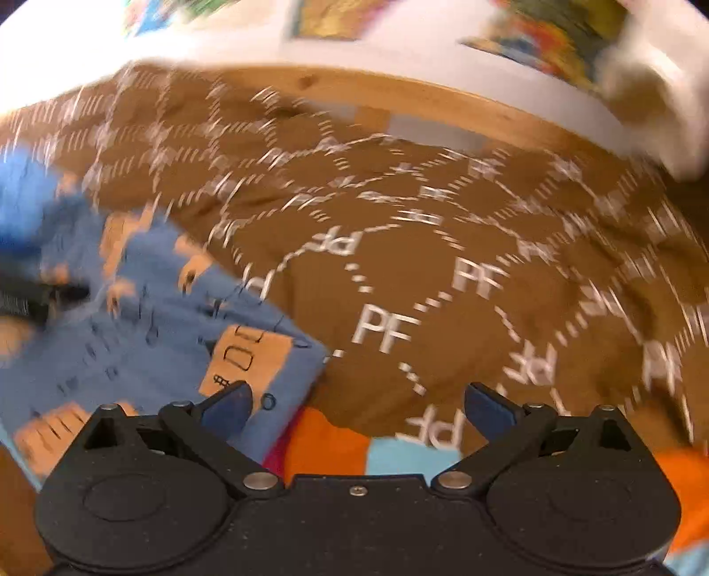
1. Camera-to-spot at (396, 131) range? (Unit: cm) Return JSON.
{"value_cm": 42.8}
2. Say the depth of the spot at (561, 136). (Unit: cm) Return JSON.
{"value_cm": 35.2}
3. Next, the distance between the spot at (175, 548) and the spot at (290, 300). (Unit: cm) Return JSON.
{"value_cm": 17.9}
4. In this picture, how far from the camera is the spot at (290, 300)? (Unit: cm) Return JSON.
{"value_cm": 20.8}
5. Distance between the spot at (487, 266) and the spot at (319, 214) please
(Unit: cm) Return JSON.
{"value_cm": 13.6}
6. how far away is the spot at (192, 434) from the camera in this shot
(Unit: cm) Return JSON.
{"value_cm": 7.0}
